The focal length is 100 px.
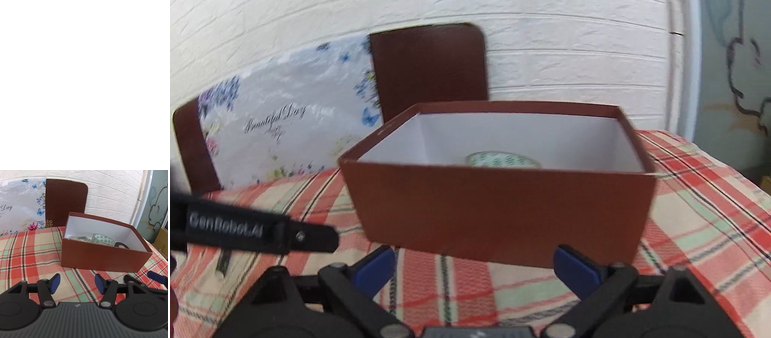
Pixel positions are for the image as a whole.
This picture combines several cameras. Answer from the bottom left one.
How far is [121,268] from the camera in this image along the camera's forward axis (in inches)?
11.21

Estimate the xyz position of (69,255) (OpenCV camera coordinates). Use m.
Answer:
(-0.035, 0.002, 0.239)

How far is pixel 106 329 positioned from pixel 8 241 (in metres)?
0.414

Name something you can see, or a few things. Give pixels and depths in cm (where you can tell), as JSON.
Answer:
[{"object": "packet", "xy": [80, 237], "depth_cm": 35.3}, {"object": "brown open box", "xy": [100, 257], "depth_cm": 24.6}, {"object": "black roll", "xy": [121, 245]}, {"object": "flowered plastic sheet", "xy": [8, 212], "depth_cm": 28.8}, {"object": "brown board", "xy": [66, 203], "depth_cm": 40.3}]

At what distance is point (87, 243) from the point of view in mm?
212

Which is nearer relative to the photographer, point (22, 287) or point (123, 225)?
point (22, 287)

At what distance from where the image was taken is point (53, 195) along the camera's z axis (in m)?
0.348

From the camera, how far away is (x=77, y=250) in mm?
229

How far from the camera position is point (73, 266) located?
27.1 cm

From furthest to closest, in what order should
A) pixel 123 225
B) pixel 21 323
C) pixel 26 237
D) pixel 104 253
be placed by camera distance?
pixel 123 225, pixel 26 237, pixel 104 253, pixel 21 323

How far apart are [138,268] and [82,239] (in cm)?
22.1

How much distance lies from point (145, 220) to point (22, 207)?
1.031 metres

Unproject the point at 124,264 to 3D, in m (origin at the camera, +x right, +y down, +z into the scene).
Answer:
(0.121, 0.032, 0.272)

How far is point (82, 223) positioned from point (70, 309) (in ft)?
1.124

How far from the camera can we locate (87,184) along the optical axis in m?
0.396

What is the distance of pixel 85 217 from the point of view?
348 millimetres

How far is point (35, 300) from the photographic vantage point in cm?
17.8

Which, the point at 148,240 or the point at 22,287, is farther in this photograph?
the point at 148,240
